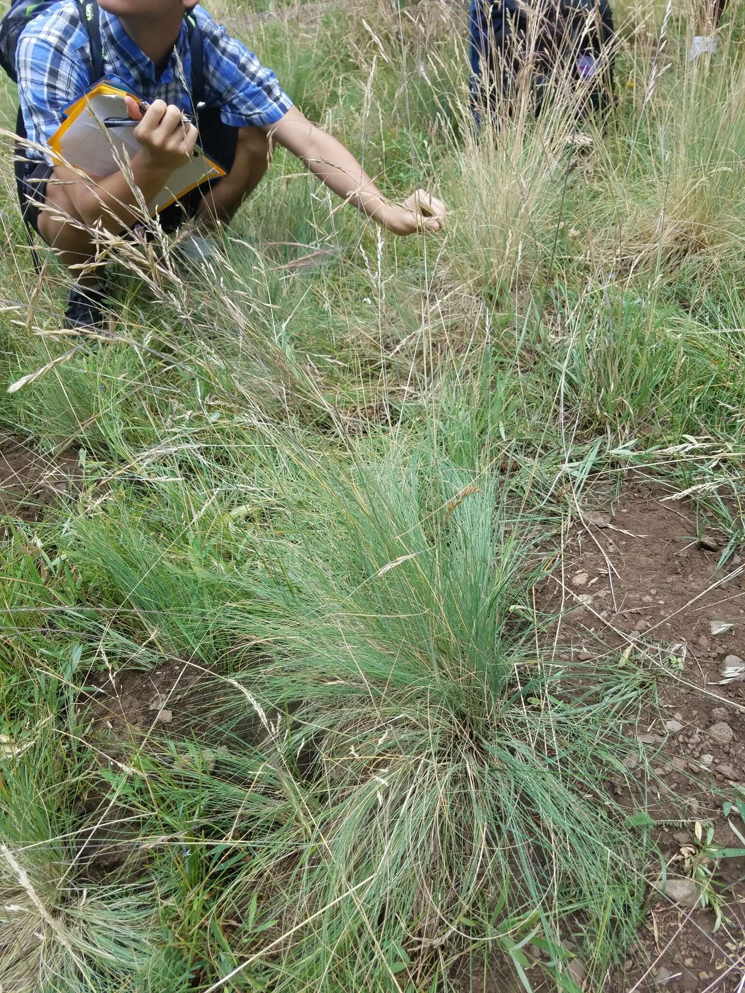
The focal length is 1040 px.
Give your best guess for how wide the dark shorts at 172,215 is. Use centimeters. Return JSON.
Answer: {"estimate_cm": 39.6}
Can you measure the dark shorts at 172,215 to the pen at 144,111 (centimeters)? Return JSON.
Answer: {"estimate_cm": 32.3}
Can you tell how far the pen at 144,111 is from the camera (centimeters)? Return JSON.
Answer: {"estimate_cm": 165.9}
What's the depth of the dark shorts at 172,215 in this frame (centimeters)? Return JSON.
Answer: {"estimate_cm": 197.2}
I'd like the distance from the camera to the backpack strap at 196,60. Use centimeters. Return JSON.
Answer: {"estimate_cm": 173.9}
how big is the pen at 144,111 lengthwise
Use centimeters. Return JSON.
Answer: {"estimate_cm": 15.4}
